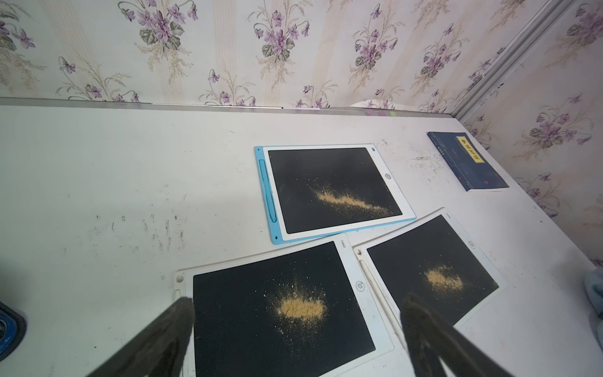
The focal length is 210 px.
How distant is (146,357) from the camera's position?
0.219ft

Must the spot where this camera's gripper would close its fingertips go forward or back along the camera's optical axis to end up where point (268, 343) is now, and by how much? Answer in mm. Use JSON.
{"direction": "forward", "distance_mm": 150}

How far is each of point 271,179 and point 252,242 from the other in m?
0.112

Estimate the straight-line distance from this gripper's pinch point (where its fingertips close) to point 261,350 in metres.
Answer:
0.196

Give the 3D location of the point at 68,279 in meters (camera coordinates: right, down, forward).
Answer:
(-0.257, 0.099, 0.236)

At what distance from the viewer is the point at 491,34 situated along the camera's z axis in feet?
1.833

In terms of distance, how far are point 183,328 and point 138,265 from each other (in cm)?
23.0

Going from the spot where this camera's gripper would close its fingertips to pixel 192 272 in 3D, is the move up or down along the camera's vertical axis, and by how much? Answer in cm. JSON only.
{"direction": "down", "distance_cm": 5.2}

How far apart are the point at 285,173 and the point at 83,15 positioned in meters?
0.375

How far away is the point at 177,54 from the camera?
0.389 m

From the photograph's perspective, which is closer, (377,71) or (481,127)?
(377,71)

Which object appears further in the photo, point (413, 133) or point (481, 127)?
point (481, 127)

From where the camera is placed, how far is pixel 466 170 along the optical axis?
20.68 inches

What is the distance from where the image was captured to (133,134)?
362 millimetres

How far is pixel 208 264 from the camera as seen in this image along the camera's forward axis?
27.8 centimetres

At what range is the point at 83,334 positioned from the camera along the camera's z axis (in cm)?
21.5

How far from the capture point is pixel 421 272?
345mm

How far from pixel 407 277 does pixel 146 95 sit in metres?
0.570

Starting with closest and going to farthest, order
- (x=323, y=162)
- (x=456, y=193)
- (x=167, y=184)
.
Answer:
(x=167, y=184) → (x=323, y=162) → (x=456, y=193)

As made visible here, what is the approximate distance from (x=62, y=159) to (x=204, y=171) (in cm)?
19.7

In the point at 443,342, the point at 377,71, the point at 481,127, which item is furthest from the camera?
the point at 481,127

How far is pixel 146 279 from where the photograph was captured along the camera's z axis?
0.831 feet

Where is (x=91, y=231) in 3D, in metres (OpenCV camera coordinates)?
(-0.263, 0.054, 0.268)

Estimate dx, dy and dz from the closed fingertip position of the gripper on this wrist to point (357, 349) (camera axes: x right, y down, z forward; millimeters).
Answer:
(74, 140, 168)

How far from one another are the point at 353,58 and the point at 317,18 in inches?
5.20

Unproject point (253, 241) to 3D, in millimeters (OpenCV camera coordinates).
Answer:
(-65, 76, 308)

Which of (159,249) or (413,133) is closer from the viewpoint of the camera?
(159,249)
